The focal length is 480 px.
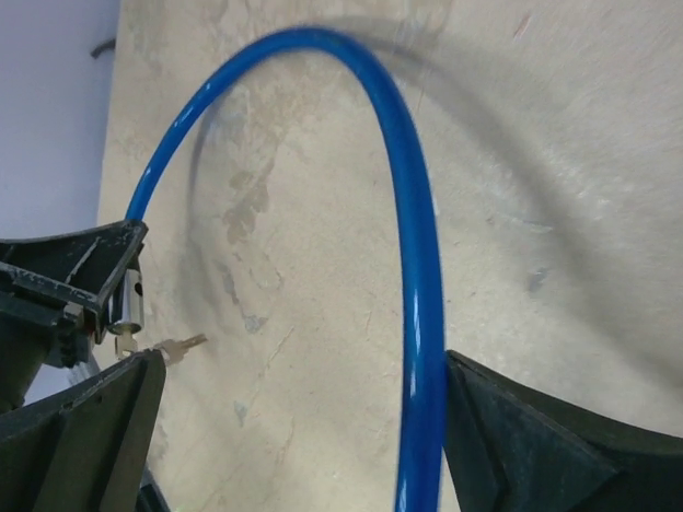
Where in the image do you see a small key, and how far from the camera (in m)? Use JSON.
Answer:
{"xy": [183, 344], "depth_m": 0.385}

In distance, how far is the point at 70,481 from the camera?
8.3 cm

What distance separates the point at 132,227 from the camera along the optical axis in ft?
1.07

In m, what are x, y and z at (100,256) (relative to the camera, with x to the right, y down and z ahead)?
(-0.159, 0.000, 0.300)

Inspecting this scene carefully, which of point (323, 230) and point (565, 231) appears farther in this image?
point (323, 230)

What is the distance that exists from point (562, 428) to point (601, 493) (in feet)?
0.05

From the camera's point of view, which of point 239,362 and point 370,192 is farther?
point 239,362

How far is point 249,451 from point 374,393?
13.8 centimetres

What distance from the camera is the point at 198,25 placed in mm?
343

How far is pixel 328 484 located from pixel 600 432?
22.3 cm

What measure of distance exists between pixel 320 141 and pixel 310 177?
0.068 feet

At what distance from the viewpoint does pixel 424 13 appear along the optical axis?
209mm

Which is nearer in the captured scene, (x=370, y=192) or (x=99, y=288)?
(x=370, y=192)

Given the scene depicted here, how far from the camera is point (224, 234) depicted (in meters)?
0.33

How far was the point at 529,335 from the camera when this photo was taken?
7.26 inches

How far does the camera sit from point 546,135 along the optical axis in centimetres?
17.6

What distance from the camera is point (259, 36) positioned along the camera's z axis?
0.957ft

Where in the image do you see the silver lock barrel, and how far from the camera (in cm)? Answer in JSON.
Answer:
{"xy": [125, 303], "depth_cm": 30.6}

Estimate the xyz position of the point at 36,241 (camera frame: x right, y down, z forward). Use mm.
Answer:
(-191, -9, 282)
